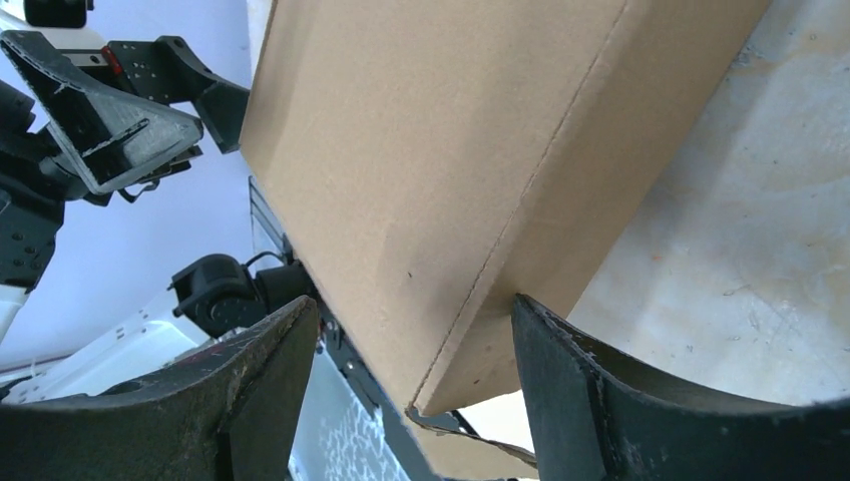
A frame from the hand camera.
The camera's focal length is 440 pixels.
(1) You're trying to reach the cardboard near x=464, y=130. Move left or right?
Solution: That's right.
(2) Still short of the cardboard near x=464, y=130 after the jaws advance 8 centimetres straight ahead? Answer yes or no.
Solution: No.
